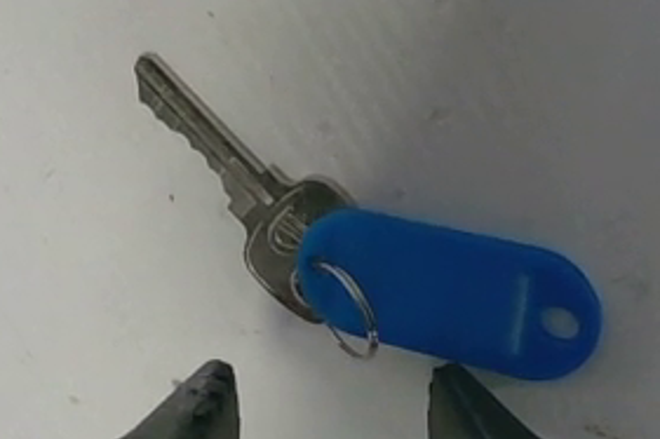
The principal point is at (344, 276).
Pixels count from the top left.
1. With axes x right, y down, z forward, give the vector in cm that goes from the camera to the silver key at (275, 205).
[-1.1, -1.2, 15.0]
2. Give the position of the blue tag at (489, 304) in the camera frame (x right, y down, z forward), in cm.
[2.2, 0.4, 13.6]
